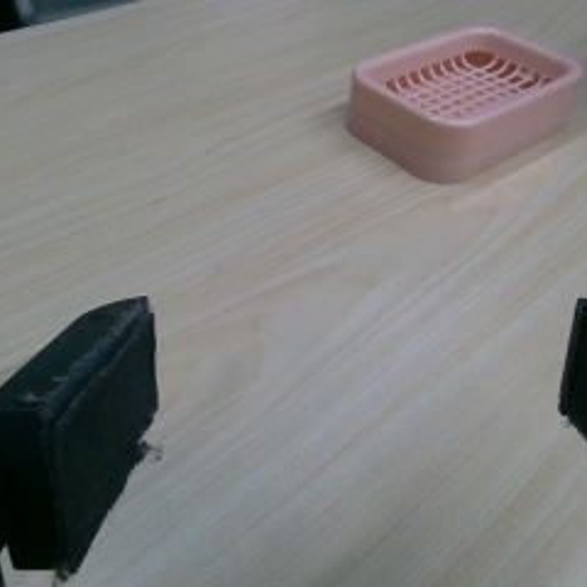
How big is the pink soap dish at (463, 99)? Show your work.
Physical size ≈ 13.1 cm
Edges: (358, 137), (581, 69)
Size in pixels = √((581 - 358)² + (137 - 69)²) = 233 px
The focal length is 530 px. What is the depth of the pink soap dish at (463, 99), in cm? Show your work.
Distance from the camera = focal length · physical size / size in pixels = 530 · 13.1 / 233 = 29.8 cm
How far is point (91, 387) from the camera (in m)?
0.072
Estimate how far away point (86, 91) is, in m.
0.333
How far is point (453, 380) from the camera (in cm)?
19.6
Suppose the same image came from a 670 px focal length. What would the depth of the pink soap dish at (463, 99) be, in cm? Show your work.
Distance from the camera = focal length · physical size / size in pixels = 670 · 13.1 / 233 = 37.7 cm
